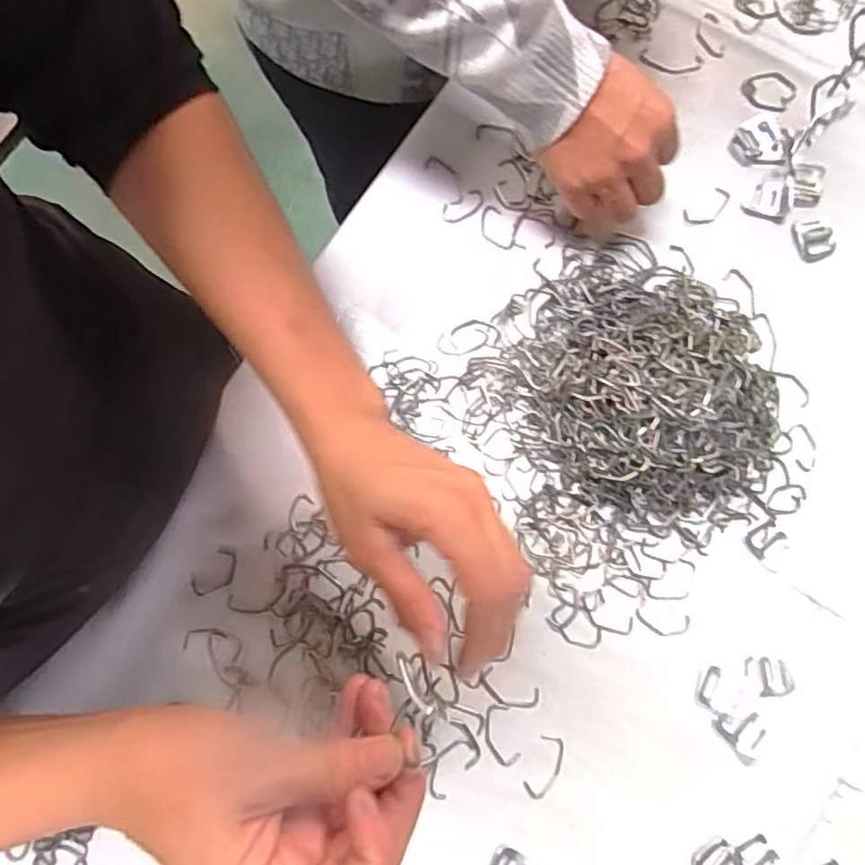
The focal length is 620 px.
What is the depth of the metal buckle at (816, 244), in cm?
46.3
